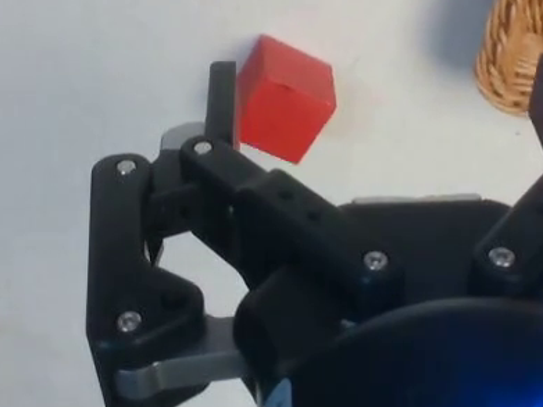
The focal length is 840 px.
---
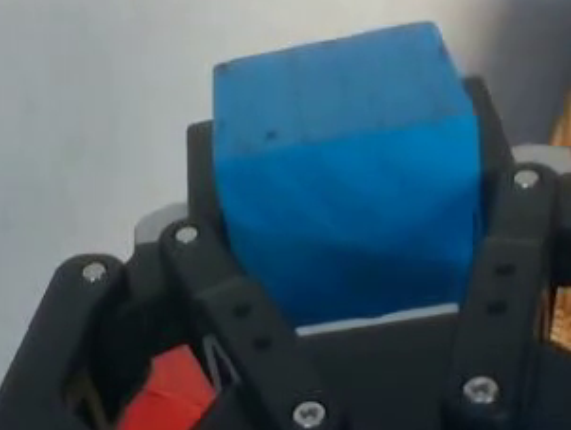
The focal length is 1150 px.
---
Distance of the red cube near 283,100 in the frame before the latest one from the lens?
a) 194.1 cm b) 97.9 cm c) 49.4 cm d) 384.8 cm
c)
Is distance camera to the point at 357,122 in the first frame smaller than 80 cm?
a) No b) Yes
b)
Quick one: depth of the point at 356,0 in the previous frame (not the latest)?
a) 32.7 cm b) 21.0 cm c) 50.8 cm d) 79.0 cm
c)
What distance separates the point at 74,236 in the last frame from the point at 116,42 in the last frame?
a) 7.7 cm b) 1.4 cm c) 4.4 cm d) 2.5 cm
a)
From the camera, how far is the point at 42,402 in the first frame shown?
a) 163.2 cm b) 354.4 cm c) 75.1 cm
c)
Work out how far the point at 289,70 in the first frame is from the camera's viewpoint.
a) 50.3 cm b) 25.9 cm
a)
